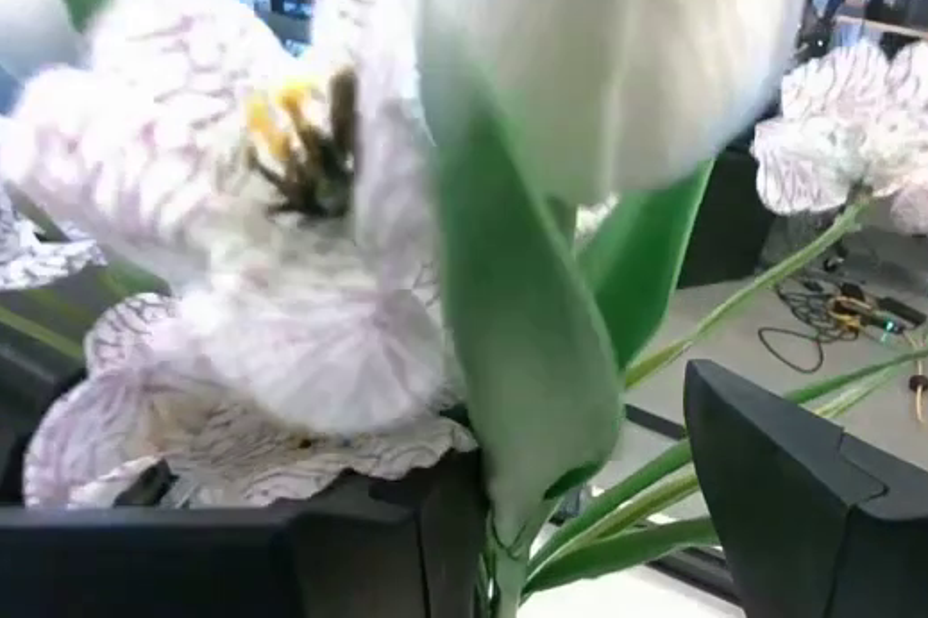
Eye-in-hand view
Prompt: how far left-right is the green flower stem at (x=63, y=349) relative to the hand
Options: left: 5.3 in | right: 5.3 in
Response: left: 5.3 in

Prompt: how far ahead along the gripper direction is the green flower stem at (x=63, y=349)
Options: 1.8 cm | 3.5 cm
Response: 3.5 cm

